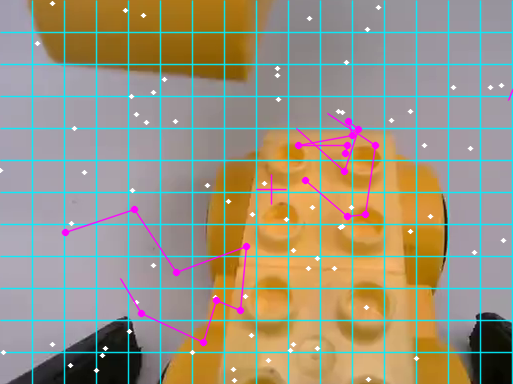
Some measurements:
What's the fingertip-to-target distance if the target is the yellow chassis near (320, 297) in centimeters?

~3.2 cm.

